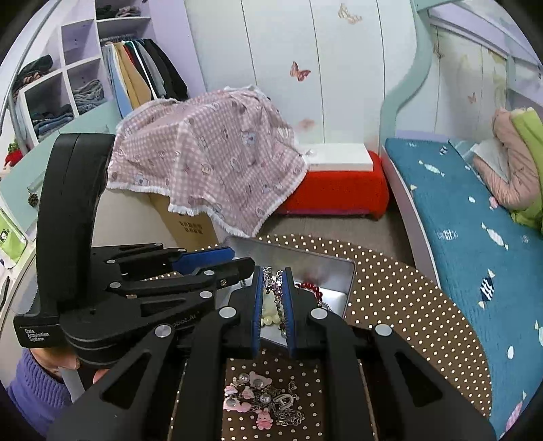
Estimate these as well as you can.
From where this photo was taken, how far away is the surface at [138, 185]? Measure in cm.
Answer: ~82.7 cm
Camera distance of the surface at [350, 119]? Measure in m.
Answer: ~1.154 m
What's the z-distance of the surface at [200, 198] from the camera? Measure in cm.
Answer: ~74.4 cm
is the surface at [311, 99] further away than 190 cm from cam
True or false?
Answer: false
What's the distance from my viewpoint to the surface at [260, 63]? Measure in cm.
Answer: ~101.5 cm
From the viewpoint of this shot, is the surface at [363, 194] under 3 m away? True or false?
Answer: true
